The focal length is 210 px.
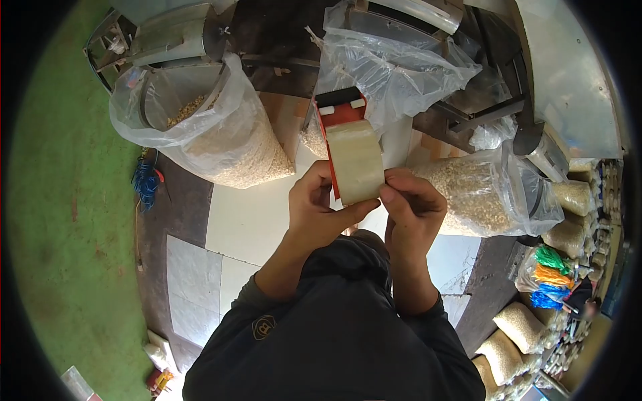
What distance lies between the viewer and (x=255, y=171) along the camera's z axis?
1.04m

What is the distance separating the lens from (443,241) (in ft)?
5.30

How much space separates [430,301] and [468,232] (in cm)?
61.1

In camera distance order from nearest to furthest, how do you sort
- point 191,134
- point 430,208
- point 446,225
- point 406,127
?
point 430,208, point 191,134, point 446,225, point 406,127

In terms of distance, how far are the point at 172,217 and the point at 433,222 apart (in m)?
2.02

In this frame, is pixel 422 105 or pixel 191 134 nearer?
pixel 191 134

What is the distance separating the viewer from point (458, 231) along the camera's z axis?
803 mm

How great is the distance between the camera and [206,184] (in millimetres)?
1471

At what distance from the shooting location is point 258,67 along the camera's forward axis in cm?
145.7

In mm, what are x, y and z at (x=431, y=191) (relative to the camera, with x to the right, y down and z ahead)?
(118, -11, 203)

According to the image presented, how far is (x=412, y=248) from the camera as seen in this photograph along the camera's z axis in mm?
213

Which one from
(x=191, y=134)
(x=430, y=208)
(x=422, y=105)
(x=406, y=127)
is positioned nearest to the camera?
(x=430, y=208)

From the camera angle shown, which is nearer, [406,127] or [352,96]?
[352,96]

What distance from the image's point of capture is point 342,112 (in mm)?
243

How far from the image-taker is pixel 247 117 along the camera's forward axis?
2.185ft

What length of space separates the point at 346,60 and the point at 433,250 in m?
1.67

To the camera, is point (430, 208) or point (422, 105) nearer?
point (430, 208)

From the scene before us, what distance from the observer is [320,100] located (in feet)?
0.77

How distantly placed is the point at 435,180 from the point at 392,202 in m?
0.83

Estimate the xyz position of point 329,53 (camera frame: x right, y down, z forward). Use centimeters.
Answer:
(2.1, -44.0, 49.8)

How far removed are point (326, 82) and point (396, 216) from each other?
0.64 metres

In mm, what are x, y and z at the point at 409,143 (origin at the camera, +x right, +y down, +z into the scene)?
(693, -468, 1511)

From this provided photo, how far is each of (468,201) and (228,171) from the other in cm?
101.7
